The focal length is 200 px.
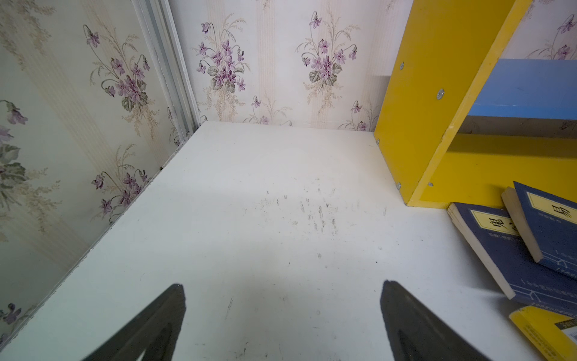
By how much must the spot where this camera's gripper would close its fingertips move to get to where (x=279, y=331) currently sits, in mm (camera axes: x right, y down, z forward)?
(-4, 81, 92)

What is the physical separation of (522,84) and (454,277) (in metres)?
0.23

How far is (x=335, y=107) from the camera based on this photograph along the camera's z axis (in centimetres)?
47.3

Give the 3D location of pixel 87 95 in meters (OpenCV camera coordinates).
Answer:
(-0.286, -0.111, 0.293)

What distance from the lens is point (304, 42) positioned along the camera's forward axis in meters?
0.42

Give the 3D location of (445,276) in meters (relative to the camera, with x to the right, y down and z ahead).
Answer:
(0.177, 0.101, 0.222)

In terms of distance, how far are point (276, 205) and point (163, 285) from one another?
0.520ft

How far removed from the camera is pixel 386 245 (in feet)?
0.82

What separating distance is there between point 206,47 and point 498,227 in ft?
1.90

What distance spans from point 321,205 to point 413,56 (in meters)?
0.24

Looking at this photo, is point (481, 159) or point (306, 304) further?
point (481, 159)

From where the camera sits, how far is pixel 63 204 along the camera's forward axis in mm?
271

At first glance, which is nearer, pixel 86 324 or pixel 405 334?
pixel 405 334

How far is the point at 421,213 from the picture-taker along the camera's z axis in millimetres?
285

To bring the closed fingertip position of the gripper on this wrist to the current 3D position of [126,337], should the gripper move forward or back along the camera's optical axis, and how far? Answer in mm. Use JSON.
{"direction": "back", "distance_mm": 31}

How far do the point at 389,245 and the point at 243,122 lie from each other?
40.9 centimetres

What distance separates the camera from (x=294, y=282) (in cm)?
21.8

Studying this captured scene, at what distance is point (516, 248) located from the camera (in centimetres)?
22.2

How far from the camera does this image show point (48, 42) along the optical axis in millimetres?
247

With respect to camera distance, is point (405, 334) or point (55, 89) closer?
point (405, 334)

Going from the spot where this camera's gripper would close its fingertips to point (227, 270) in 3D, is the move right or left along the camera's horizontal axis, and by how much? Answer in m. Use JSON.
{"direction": "left", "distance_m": 0.064}

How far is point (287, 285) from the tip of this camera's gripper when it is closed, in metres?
0.13

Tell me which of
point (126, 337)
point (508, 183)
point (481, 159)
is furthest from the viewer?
point (481, 159)

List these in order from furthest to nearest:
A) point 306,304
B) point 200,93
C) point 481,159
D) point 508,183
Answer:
point 200,93 → point 481,159 → point 508,183 → point 306,304

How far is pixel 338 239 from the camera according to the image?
0.26 m

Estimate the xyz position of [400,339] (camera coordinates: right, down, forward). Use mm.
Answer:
(47, 61, 82)

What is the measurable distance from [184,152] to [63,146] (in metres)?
0.16
